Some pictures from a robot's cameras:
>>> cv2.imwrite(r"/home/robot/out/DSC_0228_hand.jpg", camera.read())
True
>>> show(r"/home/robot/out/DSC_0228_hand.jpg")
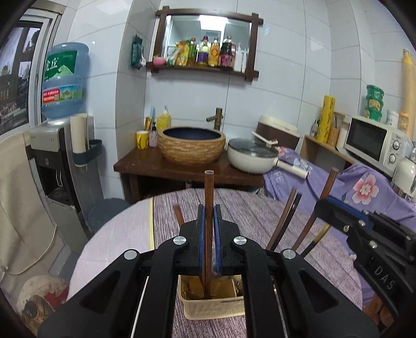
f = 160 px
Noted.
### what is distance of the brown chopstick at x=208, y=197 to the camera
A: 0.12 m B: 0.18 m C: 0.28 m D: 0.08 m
A

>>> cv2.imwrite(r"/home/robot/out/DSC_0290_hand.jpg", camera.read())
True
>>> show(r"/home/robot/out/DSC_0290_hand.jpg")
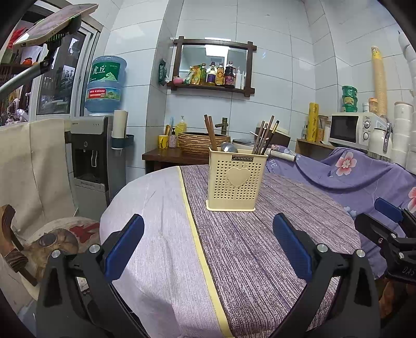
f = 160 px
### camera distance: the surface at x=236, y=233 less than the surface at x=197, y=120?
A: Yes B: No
A

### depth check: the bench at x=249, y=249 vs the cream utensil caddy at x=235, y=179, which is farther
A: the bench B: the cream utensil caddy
B

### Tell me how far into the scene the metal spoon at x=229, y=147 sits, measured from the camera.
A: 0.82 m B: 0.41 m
B

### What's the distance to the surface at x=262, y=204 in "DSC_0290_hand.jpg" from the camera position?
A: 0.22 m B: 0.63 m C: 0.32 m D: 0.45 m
D

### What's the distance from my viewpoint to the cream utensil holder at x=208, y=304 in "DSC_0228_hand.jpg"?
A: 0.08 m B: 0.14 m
B

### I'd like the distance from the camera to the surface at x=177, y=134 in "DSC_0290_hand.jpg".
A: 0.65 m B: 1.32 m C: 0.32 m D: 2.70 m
B

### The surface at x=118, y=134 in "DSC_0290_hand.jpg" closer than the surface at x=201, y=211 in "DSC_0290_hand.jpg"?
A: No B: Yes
A

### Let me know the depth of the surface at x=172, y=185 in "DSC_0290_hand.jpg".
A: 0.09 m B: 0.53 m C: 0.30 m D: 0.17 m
B

